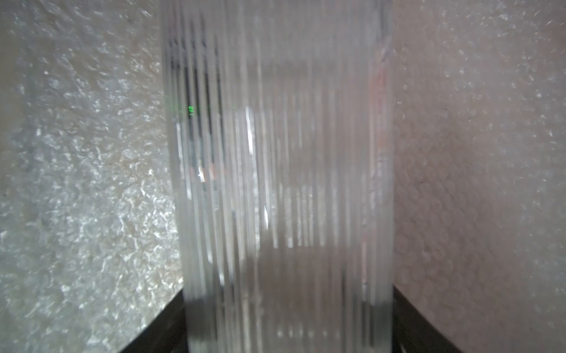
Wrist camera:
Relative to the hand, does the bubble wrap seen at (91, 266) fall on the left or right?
left
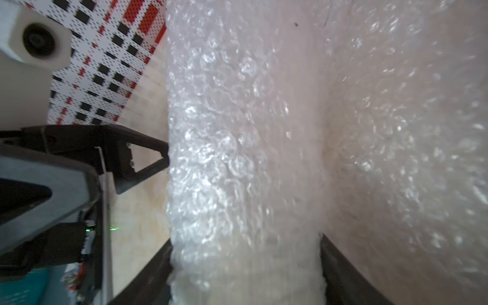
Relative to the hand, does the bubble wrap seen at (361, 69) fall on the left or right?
right
